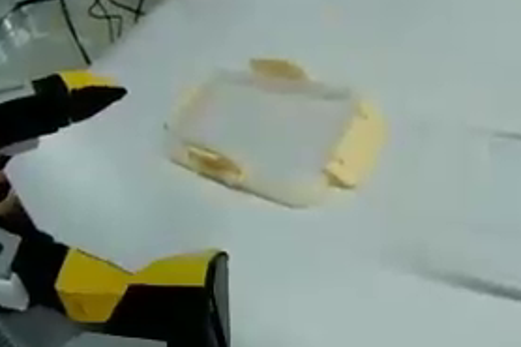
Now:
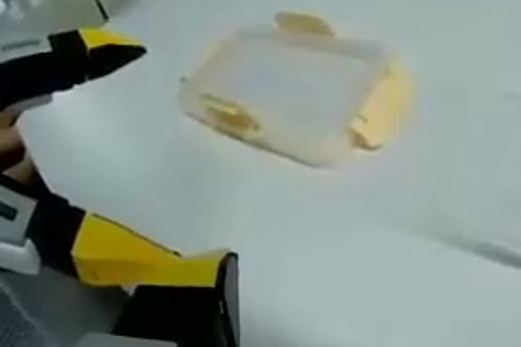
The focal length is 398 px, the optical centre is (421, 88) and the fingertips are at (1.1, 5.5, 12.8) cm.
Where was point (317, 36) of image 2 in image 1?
[291, 80]
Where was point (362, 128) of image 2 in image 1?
[338, 169]
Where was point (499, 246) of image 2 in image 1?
[478, 277]
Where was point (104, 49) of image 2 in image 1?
[85, 91]
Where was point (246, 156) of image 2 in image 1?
[228, 198]
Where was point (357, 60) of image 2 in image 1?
[329, 103]
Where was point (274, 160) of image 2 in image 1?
[255, 201]
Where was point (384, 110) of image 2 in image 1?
[358, 151]
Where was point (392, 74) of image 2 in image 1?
[364, 115]
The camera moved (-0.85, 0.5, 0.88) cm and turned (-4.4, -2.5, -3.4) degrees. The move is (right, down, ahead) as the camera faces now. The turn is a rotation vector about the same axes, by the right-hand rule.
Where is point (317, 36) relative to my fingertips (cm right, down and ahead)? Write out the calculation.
In image 1: (291, 80)
Lens distortion: small
Without the rotation = (291, 80) rotated by (4.4, 2.5, 3.4) degrees = (311, 42)
Disparity in x = 311 - 317 = -6 px, too small to triangulate
Depth by eye ≈ 31.5 cm
Right of the camera ≈ -8.4 cm
Down from the camera ≈ -4.2 cm
Offset = (right, down, depth) - fingertips = (-8.4, -4.2, 31.5) - (1.1, 5.5, 12.8) = (-9.5, -9.7, 18.7) cm
Would closing now pinch that exact spot? no
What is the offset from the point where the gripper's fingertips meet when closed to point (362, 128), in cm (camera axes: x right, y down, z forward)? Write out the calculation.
In image 1: (338, 169)
Lens distortion: too large to triangulate
Depth by eye ≈ 24.6 cm
Right of the camera = (x - centre x) × depth / focal length = (362 - 421) × 24.6 / 398 = -3.6 cm
Down from the camera = (y - centre y) × depth / focal length = (128 - 88) × 24.6 / 398 = 2.5 cm
Offset = (right, down, depth) - fingertips = (-3.6, 2.5, 24.6) - (1.1, 5.5, 12.8) = (-4.7, -3.0, 11.8) cm
Would closing now pinch that exact spot? no
